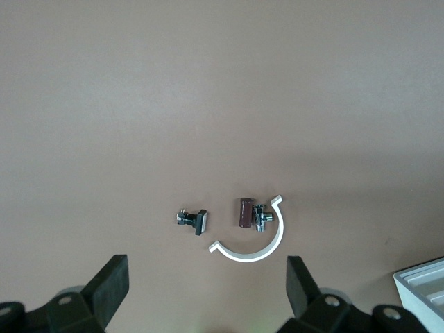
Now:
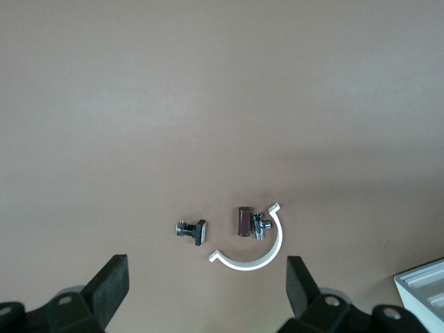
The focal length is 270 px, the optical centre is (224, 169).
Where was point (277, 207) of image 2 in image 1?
[279, 200]
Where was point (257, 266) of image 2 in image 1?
[256, 258]
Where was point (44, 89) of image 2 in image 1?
[48, 71]
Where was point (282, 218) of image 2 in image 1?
[284, 211]
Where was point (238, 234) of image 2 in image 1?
[239, 225]
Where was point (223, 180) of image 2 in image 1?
[226, 170]
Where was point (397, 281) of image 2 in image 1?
[396, 278]
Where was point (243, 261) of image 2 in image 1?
[243, 253]
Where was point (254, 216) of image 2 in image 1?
[255, 207]
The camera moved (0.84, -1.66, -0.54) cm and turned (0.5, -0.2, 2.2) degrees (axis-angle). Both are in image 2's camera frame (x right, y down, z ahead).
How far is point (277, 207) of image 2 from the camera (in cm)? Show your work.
Same point in image 1: (279, 200)
Lens distortion: small
With the camera's turn undone = (279, 200) rotated by (-0.5, 0.2, -2.2) degrees = (281, 200)
Disparity in y = 200 − 207 = -7 px, too small to triangulate
Depth by eye ≈ 57.8 cm
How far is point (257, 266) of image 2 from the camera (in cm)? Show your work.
Same point in image 1: (256, 258)
Lens distortion: small
With the camera's turn undone = (256, 258) rotated by (-0.5, 0.2, -2.2) degrees = (261, 259)
Disparity in y = 259 − 266 = -7 px, too small to triangulate
Depth by eye ≈ 59.9 cm
